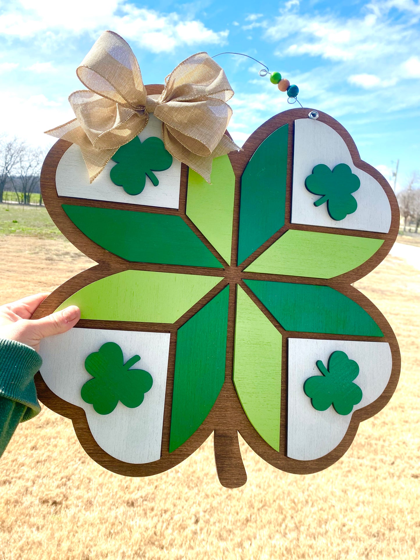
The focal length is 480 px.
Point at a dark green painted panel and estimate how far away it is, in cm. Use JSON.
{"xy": [198, 368], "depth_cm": 53.9}
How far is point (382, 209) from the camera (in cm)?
60.4
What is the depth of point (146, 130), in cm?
53.5
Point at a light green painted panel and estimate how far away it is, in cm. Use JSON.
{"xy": [141, 296], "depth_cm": 53.1}
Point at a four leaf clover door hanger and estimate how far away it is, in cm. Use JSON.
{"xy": [221, 301], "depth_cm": 55.1}
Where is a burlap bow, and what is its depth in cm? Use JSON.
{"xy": [133, 106], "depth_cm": 51.8}
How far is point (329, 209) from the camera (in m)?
0.58
